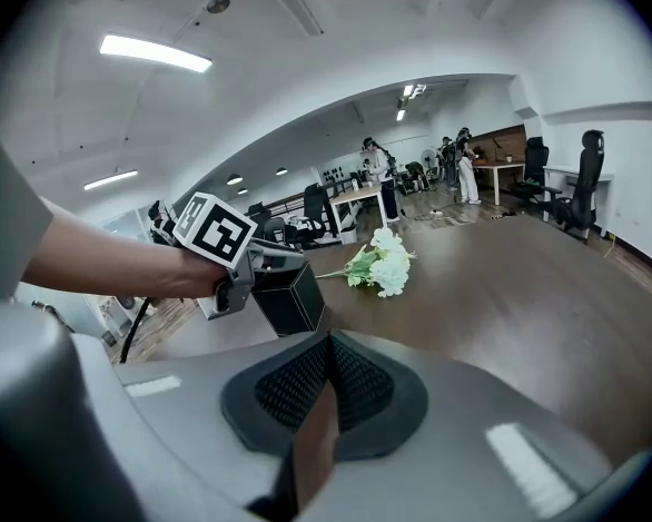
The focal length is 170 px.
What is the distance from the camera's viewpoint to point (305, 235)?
7.499 feet

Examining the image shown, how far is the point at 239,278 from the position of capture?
0.656 feet

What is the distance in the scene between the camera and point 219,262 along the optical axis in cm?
17.5

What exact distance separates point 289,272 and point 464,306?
12.40 inches

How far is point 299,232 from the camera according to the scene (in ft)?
7.679

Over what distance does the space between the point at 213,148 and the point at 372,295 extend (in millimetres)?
4012

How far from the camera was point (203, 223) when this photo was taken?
15.5 centimetres

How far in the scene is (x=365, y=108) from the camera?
402.4 centimetres

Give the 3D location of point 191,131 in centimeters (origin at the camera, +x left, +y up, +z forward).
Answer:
(298.5, 275.3, 252.4)

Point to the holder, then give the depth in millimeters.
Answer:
(292, 297), 261 millimeters

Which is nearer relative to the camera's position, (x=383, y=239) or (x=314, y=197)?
(x=383, y=239)

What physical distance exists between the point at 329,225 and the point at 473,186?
2.934m

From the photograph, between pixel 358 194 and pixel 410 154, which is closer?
pixel 358 194

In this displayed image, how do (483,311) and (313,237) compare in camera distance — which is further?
(313,237)

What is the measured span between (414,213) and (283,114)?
2946mm

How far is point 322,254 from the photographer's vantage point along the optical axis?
2.228 feet

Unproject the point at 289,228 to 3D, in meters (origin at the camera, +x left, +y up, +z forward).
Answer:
(0.508, 0.449, 2.306)

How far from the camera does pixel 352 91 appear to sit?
162.0 cm
